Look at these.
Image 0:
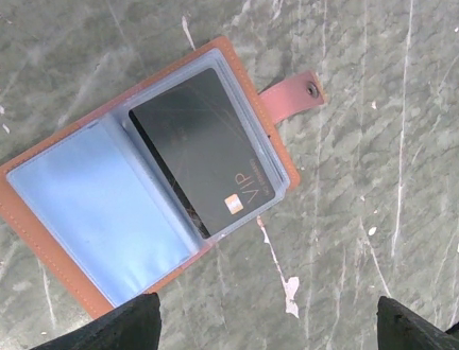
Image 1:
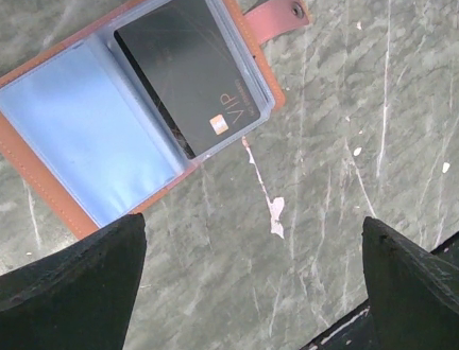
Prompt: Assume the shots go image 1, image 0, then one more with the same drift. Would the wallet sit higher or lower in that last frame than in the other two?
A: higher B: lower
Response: B

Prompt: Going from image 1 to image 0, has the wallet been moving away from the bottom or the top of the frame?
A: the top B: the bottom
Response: A

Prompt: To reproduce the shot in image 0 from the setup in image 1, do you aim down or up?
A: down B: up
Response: B

